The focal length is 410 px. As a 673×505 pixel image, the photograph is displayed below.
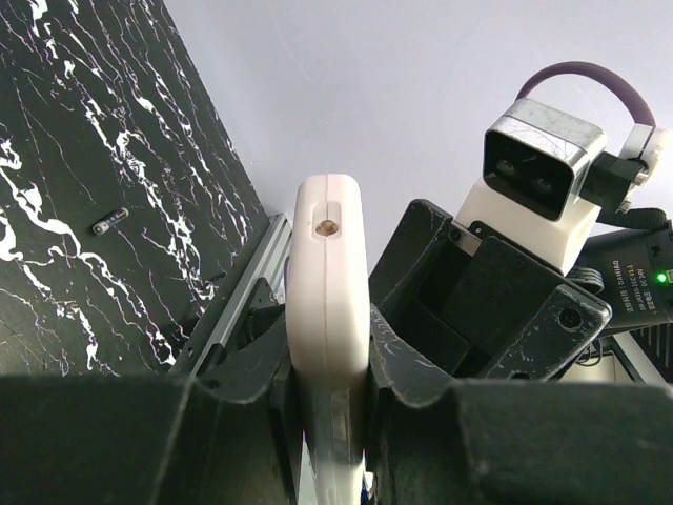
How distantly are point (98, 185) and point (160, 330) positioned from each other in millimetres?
153

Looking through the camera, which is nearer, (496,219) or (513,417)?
(513,417)

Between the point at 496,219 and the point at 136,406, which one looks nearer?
the point at 136,406

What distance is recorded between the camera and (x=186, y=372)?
1.451 feet

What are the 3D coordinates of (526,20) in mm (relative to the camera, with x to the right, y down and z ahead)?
(287, -359, 617)

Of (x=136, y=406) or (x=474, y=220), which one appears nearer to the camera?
(x=136, y=406)

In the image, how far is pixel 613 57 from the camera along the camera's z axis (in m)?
0.63

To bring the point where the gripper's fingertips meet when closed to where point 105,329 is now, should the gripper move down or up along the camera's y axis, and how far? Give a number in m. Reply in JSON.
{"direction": "down", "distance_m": 0.044}

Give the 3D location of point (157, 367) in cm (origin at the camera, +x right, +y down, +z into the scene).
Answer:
(-17.7, 10.9, 39.8)

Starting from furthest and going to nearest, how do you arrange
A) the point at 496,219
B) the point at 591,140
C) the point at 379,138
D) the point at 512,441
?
1. the point at 379,138
2. the point at 496,219
3. the point at 591,140
4. the point at 512,441

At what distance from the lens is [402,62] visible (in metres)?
0.66

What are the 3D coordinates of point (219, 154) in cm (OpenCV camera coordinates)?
(-18.4, -15.9, 63.5)

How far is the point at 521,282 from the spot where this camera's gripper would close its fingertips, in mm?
93

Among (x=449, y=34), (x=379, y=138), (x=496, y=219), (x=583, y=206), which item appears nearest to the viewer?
(x=583, y=206)

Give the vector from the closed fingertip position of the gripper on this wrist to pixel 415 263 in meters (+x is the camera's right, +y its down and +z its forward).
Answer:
(0.040, -0.016, 0.050)

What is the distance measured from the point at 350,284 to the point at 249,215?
626 millimetres

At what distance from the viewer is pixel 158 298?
0.42 metres

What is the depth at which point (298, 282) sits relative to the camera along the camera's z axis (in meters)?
0.08

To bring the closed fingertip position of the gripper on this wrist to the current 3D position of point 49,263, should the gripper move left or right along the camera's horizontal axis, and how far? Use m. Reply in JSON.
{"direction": "left", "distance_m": 0.224}

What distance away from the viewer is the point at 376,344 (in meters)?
0.10

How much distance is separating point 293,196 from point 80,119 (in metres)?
0.45

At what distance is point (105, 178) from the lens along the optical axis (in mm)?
395

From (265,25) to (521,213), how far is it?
606 mm

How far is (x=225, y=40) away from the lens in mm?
664

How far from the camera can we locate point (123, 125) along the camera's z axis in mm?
439

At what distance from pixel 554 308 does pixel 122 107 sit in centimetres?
46.5

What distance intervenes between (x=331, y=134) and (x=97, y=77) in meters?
0.40
